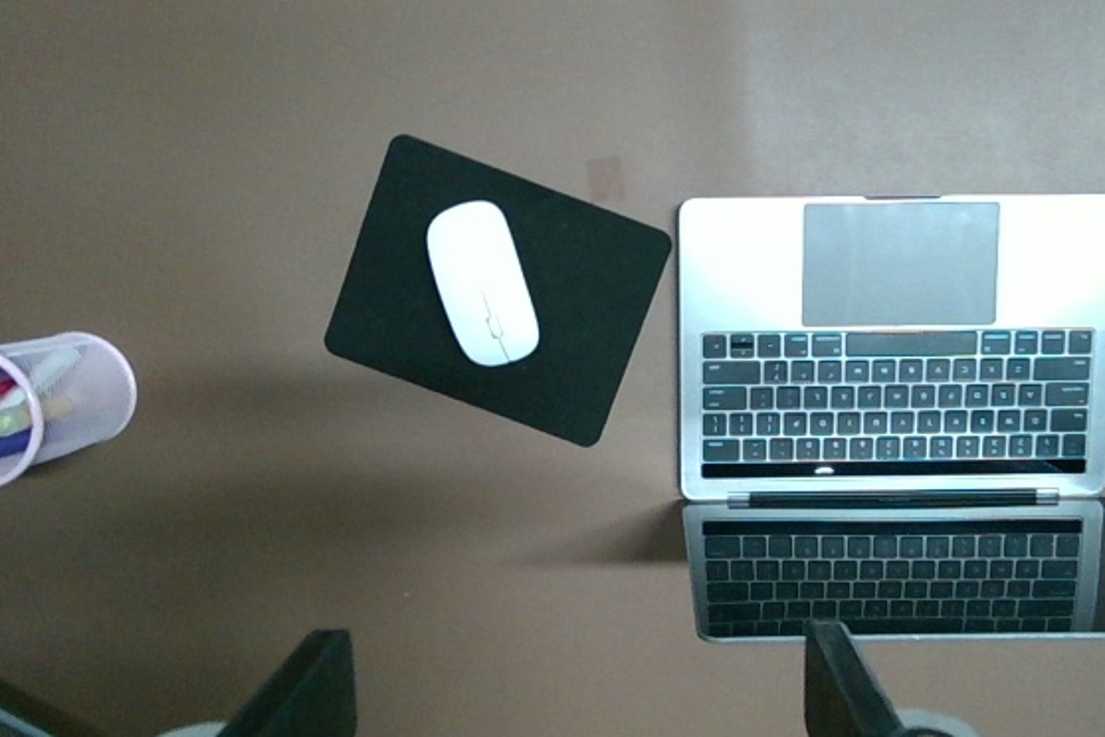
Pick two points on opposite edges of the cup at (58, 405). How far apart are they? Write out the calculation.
Actual size ≈ 8.0 cm
Edges: (46, 338), (67, 453)
Size in the image = √((67 - 46)² + (453 - 338)²) = 117 px
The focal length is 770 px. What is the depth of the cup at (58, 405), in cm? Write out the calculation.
Distance = focal length × actual size / size in the image = 770 × 8.0 / 117 = 52.6 cm
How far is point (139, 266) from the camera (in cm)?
53.7
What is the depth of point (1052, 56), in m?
0.510
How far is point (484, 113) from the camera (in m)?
0.521
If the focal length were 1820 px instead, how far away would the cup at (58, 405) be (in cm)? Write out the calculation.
Distance = focal length × actual size / size in the image = 1820 × 8.0 / 117 = 124.4 cm
